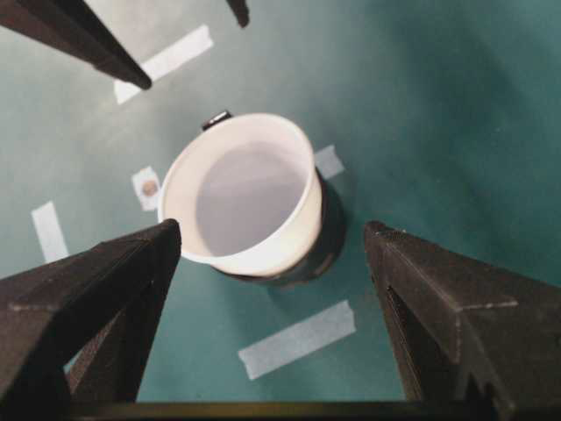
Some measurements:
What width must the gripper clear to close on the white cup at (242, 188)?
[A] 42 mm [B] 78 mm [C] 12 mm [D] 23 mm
B
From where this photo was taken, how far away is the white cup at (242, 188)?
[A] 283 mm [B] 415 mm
A
